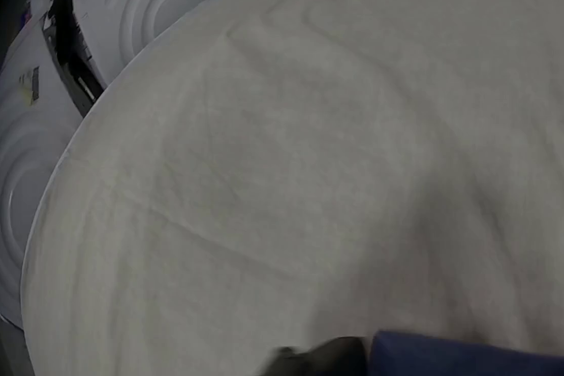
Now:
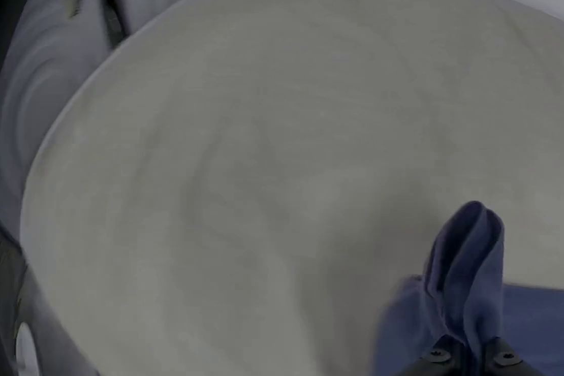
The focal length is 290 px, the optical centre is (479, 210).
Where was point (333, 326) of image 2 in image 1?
out of view
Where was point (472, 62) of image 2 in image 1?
out of view
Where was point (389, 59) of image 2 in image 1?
[402, 103]
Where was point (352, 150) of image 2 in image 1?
out of view
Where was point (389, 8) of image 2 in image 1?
[405, 0]
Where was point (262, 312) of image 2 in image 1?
out of view
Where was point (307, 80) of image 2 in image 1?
[224, 198]
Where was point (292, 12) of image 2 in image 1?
[246, 38]
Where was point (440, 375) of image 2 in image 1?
on the gripper
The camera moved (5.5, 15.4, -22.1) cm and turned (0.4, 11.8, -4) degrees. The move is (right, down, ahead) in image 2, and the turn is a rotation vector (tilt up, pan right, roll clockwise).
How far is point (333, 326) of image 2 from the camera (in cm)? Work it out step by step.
Match in image 1: out of view, so can't triangulate
Estimated depth ≈ 19.5 cm
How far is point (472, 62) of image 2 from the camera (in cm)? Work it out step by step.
Match in image 1: out of view, so can't triangulate
Estimated depth ≈ 45.6 cm
